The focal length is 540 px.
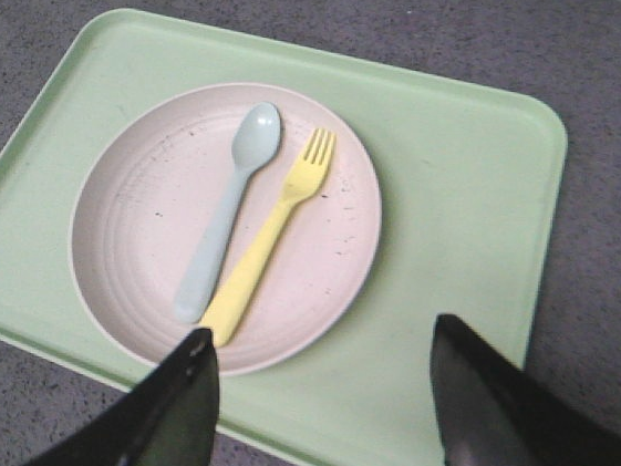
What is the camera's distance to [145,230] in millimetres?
373

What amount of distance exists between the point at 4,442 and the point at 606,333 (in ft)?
1.17

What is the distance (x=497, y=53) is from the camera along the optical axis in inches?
15.63

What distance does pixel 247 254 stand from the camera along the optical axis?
1.149 ft

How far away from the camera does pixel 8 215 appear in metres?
0.39

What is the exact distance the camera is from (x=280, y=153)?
1.241 ft

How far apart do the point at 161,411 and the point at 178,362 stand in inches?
0.60

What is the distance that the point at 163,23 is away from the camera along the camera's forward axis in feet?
1.44

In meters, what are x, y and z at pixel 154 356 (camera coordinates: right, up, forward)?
(-0.089, -0.071, 0.317)

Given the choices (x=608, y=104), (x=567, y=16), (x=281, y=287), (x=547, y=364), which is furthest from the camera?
(x=567, y=16)

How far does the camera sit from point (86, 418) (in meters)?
0.33

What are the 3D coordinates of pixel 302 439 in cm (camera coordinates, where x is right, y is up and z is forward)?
(-0.4, -11.5, 31.0)

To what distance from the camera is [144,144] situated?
38.1cm

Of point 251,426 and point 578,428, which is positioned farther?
point 251,426

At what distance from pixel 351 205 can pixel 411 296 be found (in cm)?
7.2

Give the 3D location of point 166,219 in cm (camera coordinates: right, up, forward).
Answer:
(-9.8, 0.9, 37.3)

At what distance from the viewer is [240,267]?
0.35 m

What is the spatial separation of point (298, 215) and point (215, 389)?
0.26m

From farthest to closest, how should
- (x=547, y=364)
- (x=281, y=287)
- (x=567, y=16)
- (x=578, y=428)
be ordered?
(x=567, y=16) → (x=281, y=287) → (x=547, y=364) → (x=578, y=428)

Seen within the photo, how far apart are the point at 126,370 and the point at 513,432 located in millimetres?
305

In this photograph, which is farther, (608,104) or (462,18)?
(462,18)

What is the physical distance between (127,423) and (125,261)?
0.989 feet

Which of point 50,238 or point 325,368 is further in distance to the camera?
point 50,238
